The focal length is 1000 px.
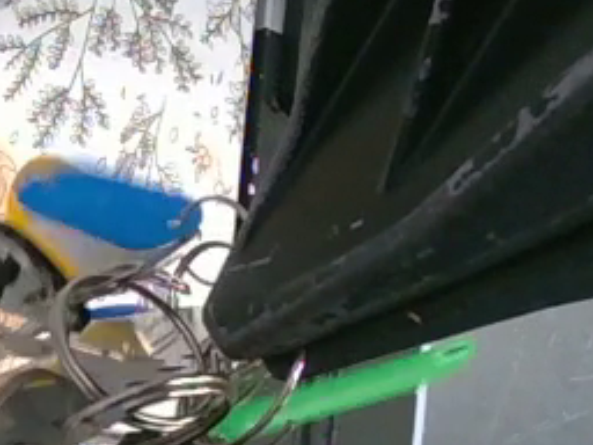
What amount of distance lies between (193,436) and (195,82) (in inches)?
11.21

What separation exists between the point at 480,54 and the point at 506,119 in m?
0.010

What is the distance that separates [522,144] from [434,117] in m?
0.020

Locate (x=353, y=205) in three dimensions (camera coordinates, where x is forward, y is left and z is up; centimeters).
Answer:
(11.4, -0.6, 0.2)

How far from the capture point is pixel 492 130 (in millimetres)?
100

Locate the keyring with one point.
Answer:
(142, 395)

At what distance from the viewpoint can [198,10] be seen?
1.323 feet

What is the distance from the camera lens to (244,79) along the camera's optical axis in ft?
1.378

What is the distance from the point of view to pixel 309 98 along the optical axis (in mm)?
127

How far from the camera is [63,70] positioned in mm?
358

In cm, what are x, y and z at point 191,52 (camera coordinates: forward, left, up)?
(40.0, 4.3, 6.6)

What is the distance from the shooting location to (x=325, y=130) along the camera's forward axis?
126 mm

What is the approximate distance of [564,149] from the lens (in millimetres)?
88

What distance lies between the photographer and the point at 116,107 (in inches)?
14.71
